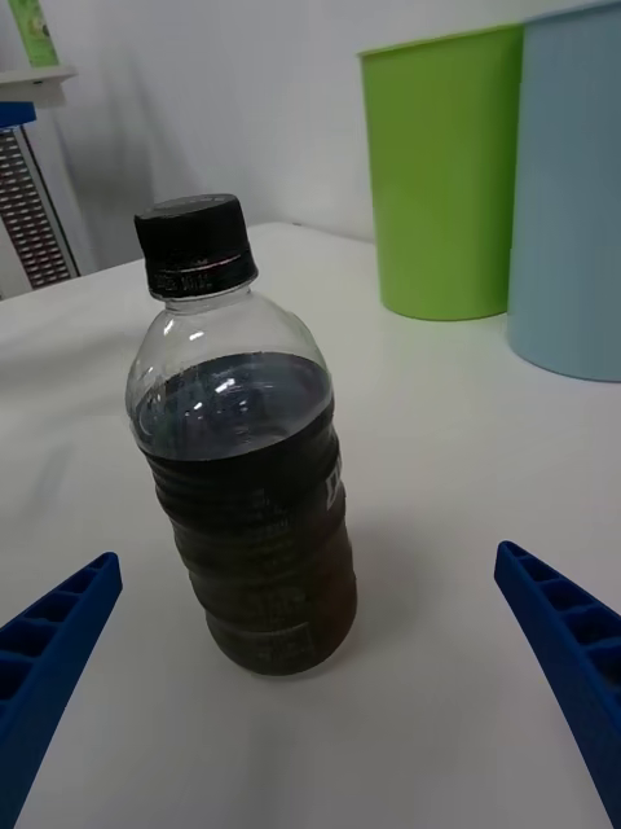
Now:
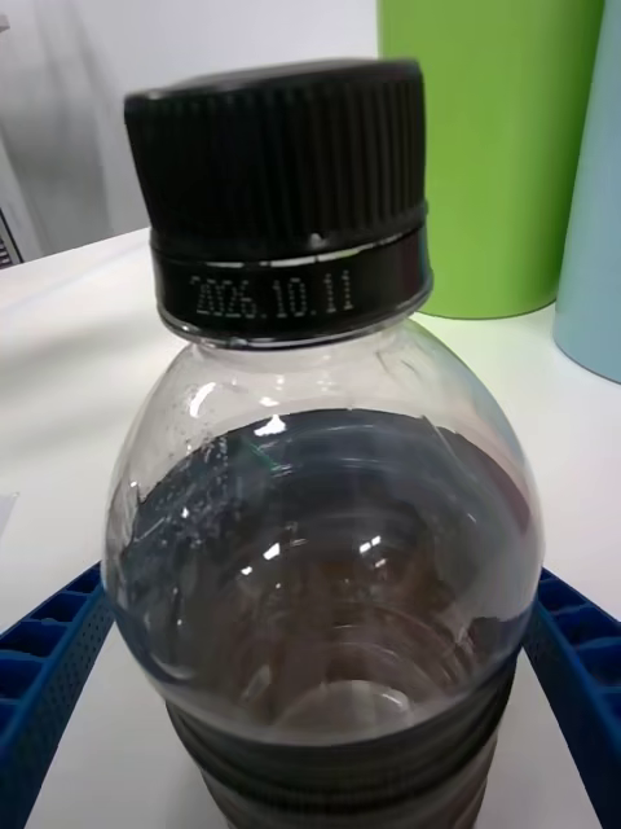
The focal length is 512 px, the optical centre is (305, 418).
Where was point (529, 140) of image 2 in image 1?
[477, 177]
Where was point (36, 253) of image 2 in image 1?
[91, 268]
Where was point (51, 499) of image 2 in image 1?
[99, 444]
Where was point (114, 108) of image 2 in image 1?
[164, 139]
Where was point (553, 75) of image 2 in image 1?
[491, 129]
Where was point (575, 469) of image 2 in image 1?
[487, 429]
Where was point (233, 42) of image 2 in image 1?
[264, 87]
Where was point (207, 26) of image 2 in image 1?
[243, 74]
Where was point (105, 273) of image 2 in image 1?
hidden
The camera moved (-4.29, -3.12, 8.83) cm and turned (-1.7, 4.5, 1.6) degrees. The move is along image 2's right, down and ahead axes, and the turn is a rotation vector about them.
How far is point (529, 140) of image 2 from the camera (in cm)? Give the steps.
Same point in image 1: (477, 177)
Lens distortion: small
With the camera's turn undone = (477, 177) rotated by (1.7, -4.5, -1.6) degrees = (429, 160)
Disparity in x = 429 - 529 = -100 px
Pixels from centre = 429 - 305 = 124 px
Depth = (focal length × move right - pixels from centre × move ahead) / disparity = (512 × (-4.29) - 124 × 8.83) / (-100) = (-2196.48 - 1094.92) / (-100) = -3291.4 / (-100) = 32.9 cm
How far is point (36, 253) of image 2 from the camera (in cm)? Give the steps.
Same point in image 1: (91, 268)
Lens distortion: small
With the camera's turn undone = (91, 268) rotated by (1.7, -4.5, -1.6) degrees = (35, 252)
Disparity in x = 35 - 36 = -1 px, too small to triangulate
Depth ≈ 180.5 cm
